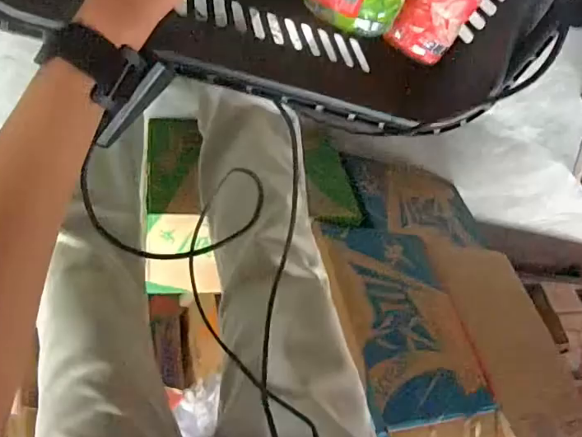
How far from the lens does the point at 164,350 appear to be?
1047mm

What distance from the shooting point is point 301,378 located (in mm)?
484

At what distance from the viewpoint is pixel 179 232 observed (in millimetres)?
794

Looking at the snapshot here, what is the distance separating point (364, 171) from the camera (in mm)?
998

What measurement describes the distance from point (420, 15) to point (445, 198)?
2.502ft

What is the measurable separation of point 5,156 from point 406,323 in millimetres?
650

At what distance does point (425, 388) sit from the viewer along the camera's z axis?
688 millimetres

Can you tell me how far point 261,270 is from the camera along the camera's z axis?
573mm

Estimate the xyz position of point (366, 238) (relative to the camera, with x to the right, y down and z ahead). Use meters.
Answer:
(0.130, 0.035, 0.863)

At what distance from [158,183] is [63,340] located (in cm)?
40.1

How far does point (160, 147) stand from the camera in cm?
81.1

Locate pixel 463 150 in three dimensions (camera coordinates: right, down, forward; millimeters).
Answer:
(398, -153, 1118)

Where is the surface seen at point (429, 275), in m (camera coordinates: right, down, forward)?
(0.247, 0.104, 0.883)

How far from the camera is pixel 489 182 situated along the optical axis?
1210 millimetres

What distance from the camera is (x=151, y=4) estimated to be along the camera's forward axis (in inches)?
10.18
